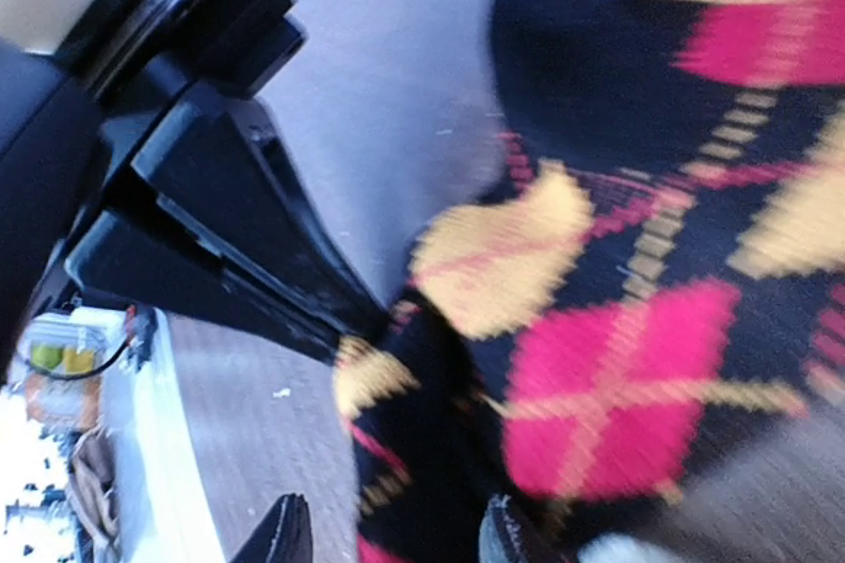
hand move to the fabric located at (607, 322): 4 centimeters to the right, 4 centimeters up and 1 centimeter forward
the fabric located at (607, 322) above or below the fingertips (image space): above
